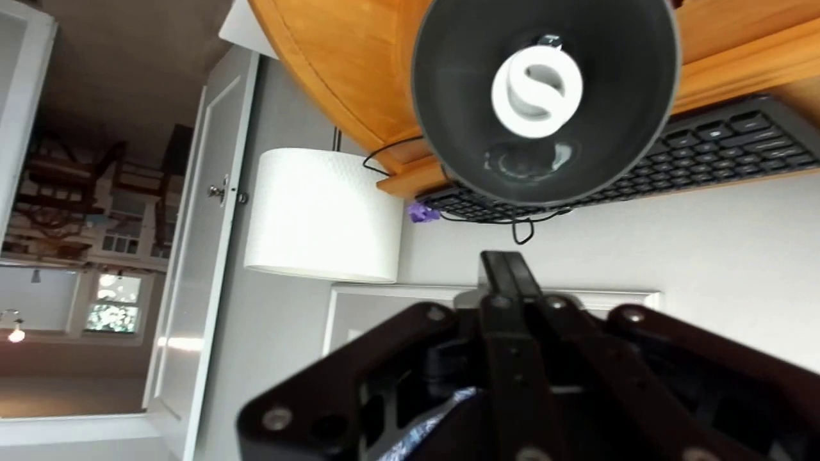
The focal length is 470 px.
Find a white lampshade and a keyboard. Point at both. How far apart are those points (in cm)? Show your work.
White lampshade: at (327, 214), depth ≈ 87.6 cm
Keyboard: at (712, 150), depth ≈ 39.1 cm
Gap in the image plane ≈ 41.1 cm
Depth gap = 87.6 - 39.1 = 48.5 cm
Distance = √(gap in the image plane² + depth gap²) = √(41.1² + 48.5²) = 63.6 cm
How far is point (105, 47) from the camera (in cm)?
290.1
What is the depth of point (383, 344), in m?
0.11
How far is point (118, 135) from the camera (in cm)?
460.0
